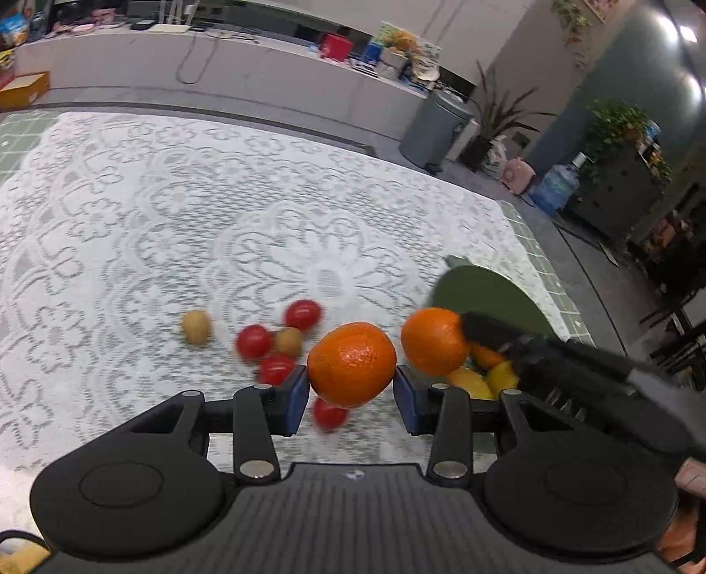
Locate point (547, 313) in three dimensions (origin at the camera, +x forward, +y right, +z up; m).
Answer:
(0.504, 0.338, -0.033)

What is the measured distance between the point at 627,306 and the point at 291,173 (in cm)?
293.0

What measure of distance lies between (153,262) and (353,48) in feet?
5.986

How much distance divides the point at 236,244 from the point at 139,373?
0.166 metres

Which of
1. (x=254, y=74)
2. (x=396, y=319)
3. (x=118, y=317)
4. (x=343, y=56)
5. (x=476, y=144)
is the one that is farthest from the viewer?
(x=476, y=144)

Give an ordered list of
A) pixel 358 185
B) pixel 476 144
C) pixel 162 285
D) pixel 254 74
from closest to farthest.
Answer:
1. pixel 162 285
2. pixel 358 185
3. pixel 254 74
4. pixel 476 144

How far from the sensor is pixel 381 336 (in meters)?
0.145

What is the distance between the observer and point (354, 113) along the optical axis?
5.101 feet

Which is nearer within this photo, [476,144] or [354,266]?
[354,266]

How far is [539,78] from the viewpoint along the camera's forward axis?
159.3cm

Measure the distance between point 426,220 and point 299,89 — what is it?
4.343 feet

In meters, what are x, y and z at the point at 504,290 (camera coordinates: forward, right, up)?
(0.345, 0.169, 0.004)

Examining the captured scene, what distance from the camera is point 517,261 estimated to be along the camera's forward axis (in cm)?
56.3

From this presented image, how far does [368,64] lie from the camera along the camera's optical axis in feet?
4.901

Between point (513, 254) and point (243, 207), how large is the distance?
482mm

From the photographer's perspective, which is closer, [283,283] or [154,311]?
[154,311]

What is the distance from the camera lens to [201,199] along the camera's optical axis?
0.340 m

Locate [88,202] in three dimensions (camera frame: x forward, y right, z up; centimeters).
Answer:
(26.8, -29.8, 10.3)

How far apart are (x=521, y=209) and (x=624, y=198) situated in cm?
145.0

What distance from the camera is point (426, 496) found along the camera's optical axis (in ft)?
0.172

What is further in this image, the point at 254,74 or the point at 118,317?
the point at 254,74

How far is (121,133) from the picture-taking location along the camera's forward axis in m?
0.349

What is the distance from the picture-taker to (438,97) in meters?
1.369
